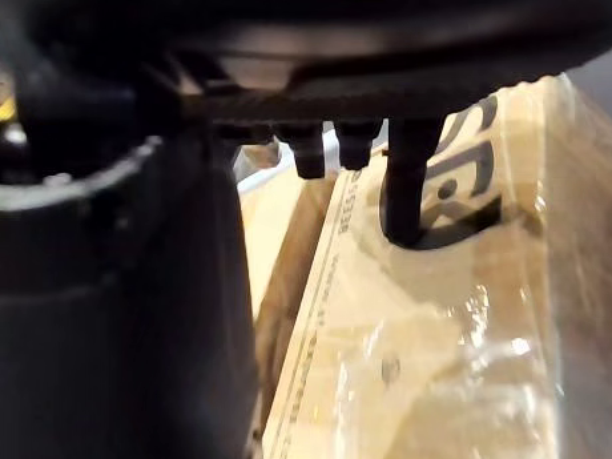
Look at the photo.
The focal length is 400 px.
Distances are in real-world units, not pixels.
The distance from pixel [350, 350] to pixel [435, 249] is 5 centimeters.
Taking depth into account, pixel [133, 431] and pixel [540, 132] are 13 centimeters apart.
Relative to the camera, pixel [540, 132] sits at a depth of 12 centimeters.
Seen from the camera, pixel [468, 246] lies at a depth of 12 centimeters.
Seen from the camera, of pixel [523, 294] and pixel [350, 350] the further one is pixel [350, 350].
